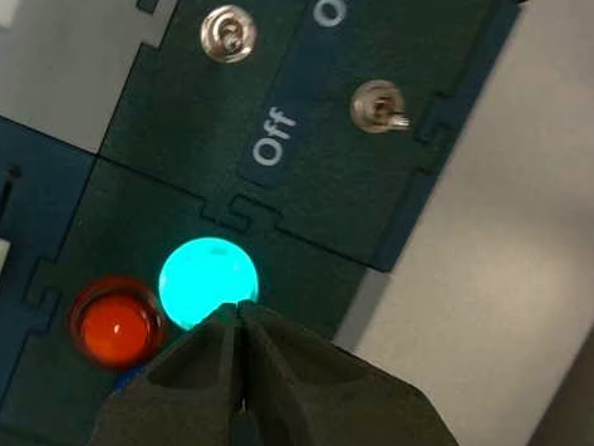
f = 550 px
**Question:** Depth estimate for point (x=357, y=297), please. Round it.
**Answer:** 0.20 metres.

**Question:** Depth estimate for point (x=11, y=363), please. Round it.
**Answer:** 0.17 metres.

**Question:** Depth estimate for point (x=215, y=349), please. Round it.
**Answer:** 0.10 metres.

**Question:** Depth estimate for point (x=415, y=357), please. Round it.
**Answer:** 0.31 metres.

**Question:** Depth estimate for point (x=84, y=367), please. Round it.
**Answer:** 0.18 metres.

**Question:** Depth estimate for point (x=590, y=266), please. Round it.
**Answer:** 0.33 metres.

